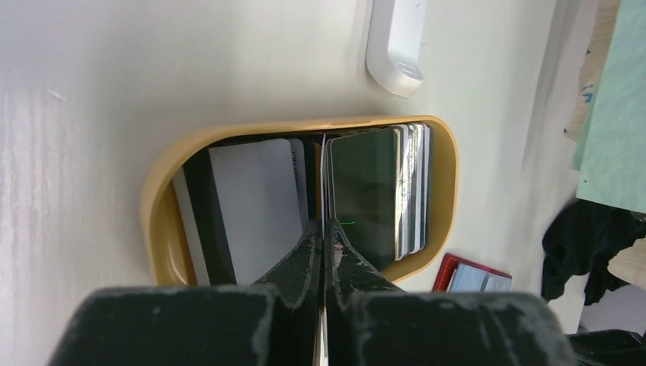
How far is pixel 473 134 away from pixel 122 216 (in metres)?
0.284

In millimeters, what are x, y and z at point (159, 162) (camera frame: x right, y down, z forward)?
(-75, -10, 146)

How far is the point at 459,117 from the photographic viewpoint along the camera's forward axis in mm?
287

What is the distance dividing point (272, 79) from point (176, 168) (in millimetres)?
80

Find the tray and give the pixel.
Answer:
(161, 221)

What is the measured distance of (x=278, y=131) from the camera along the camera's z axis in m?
0.143

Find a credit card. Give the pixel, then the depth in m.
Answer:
[322,178], 0.161 m

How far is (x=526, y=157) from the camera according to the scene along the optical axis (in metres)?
0.377

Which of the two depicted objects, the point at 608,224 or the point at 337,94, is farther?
the point at 608,224

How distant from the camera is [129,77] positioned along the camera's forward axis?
0.459 feet

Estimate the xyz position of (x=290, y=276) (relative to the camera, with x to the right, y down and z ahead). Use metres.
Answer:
(-0.009, 0.023, 0.082)

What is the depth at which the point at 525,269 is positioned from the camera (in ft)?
1.432

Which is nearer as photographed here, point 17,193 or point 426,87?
point 17,193

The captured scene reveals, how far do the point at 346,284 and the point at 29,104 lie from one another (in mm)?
137

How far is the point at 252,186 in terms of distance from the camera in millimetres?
150

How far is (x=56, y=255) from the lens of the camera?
0.445 ft

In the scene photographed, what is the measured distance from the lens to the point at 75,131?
132mm

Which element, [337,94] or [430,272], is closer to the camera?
[337,94]

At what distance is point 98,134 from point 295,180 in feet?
0.279
